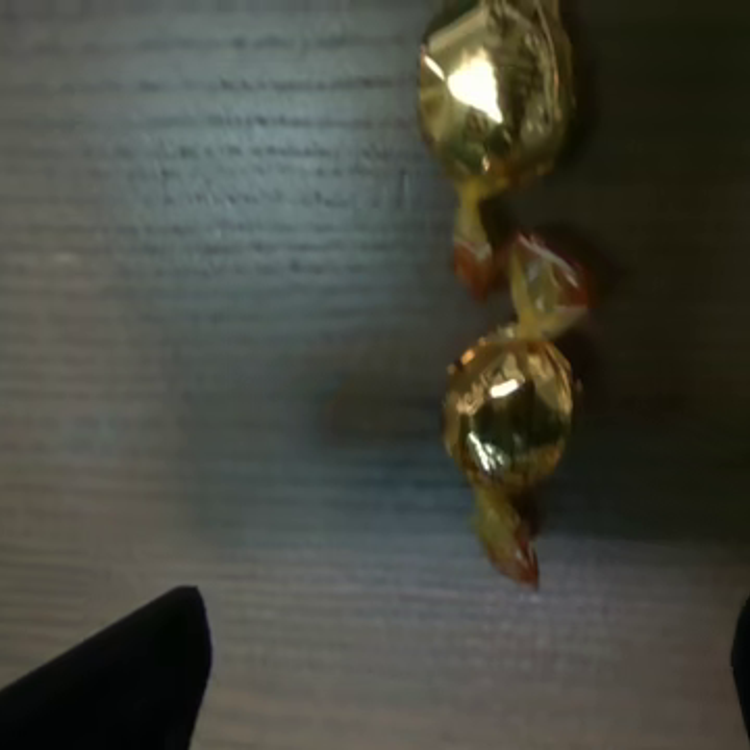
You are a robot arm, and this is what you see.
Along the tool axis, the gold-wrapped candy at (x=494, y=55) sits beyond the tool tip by 2.3 centimetres.
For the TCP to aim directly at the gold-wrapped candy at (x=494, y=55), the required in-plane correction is 0.1 centimetres to the right and 7.0 centimetres up.
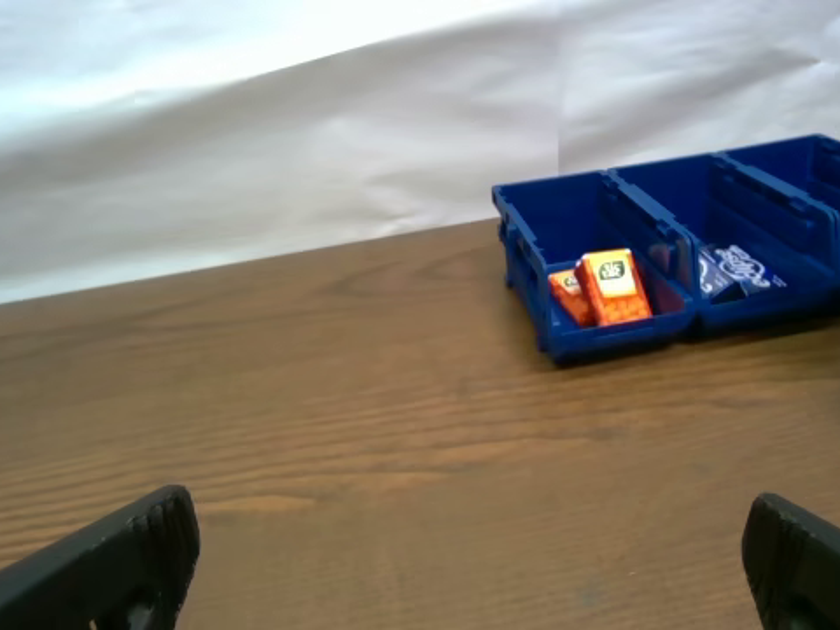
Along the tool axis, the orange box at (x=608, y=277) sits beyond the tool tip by 30.1 centimetres.
